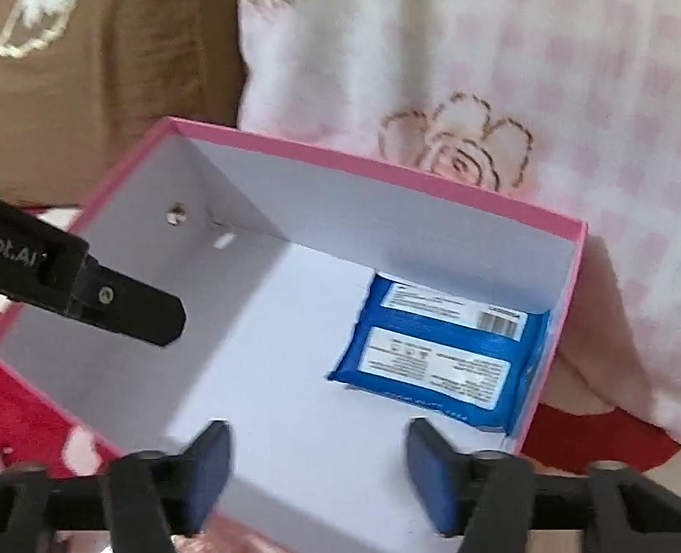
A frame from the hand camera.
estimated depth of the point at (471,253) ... 323 mm
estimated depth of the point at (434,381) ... 316 mm
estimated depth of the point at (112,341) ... 372 mm
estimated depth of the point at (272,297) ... 390 mm
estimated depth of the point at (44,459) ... 334 mm
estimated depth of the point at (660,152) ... 239 mm
